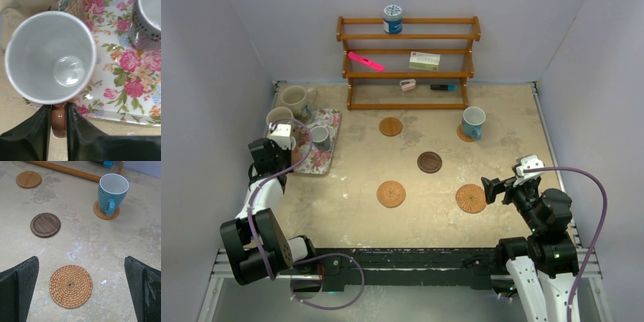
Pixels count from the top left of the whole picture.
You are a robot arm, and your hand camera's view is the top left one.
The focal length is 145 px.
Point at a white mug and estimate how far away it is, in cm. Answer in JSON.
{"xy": [33, 50], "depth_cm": 13.6}
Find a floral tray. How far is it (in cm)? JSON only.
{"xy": [137, 100], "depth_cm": 20.0}
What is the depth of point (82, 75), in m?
0.16
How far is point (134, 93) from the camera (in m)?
0.20
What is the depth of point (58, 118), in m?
0.12
